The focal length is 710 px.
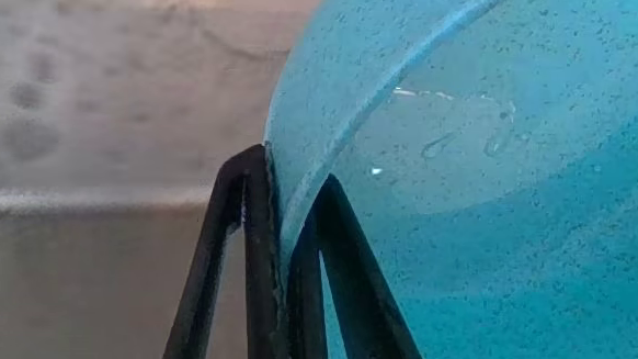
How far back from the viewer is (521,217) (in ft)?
0.577

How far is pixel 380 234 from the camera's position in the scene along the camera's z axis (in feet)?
0.560

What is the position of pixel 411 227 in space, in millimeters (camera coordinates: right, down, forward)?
(21, 11, 172)

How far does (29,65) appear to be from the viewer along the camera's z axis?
388 millimetres

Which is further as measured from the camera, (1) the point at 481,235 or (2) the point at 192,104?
(2) the point at 192,104

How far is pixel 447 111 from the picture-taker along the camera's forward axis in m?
0.164

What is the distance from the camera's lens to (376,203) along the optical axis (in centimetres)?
16.9

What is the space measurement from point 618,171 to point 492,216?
28 millimetres

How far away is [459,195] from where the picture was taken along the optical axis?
173 mm

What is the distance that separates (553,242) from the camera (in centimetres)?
17.6

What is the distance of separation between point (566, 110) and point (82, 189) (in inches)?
12.49

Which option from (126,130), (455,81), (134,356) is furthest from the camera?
(126,130)

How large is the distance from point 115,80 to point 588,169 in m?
0.306

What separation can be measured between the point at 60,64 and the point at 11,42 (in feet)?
0.098

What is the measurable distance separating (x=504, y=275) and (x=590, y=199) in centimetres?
2.5

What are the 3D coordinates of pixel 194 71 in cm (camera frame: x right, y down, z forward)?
(-7.7, -6.6, 43.2)

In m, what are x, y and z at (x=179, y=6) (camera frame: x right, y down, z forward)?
(-0.083, -0.102, 0.412)

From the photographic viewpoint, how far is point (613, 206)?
0.173 meters

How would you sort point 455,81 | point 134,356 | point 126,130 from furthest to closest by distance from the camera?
point 126,130, point 134,356, point 455,81

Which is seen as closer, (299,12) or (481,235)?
(481,235)

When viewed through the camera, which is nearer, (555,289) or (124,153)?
(555,289)

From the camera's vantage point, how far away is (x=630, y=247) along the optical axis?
170 mm

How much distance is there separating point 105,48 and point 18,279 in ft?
0.470
